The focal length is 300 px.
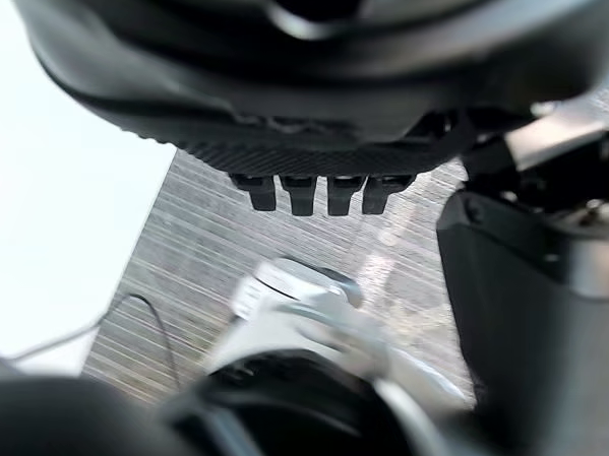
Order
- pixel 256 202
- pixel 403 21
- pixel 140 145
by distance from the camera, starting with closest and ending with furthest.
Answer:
pixel 403 21 < pixel 256 202 < pixel 140 145

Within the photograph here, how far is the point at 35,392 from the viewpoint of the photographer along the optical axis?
52 millimetres

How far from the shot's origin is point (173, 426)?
0.217 feet

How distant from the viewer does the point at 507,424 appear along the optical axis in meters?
0.06

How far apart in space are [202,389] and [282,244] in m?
0.64

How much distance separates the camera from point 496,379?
0.187 feet

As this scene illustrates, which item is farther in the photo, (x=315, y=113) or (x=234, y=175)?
(x=234, y=175)

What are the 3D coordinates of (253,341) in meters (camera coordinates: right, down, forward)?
(-0.016, 0.037, 0.096)

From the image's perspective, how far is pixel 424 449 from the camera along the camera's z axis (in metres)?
0.06

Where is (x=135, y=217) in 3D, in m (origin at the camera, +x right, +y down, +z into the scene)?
(-0.391, -0.022, 0.734)

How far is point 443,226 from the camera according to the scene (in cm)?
6.0

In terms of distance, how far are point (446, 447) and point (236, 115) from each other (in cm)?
7.6

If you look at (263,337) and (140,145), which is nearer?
(263,337)

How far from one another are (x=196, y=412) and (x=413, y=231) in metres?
0.68

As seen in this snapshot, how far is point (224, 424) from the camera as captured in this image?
6.5 cm

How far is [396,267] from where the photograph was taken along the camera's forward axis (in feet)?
2.27

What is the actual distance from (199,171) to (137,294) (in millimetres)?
334

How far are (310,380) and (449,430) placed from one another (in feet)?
0.11

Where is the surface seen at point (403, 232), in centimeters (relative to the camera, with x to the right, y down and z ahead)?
(23.0, 1.0, 69.3)

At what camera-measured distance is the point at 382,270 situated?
694mm

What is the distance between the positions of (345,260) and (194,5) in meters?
0.68

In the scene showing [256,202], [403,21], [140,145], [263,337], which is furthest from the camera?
[140,145]

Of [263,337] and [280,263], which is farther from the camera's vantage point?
[280,263]
